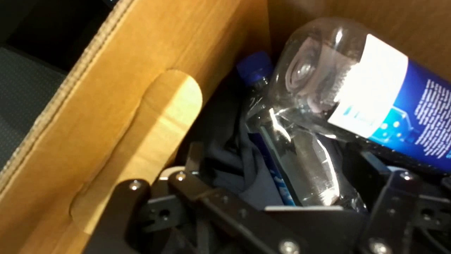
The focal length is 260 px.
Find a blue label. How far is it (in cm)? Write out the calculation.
Pixel: (384, 95)
Opposite edges: (385, 146), (420, 65)
Apparent size = sqrt((420 - 385)^2 + (146 - 65)^2) = 88 px
Actual size ≈ 5.0 cm
Depth = focal length * actual size / apparent size = 260 * 5.0 / 88 = 14.8 cm
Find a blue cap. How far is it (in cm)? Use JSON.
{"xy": [256, 67], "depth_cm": 21.1}
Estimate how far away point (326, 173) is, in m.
0.201
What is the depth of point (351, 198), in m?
0.209
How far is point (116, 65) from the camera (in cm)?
11.2
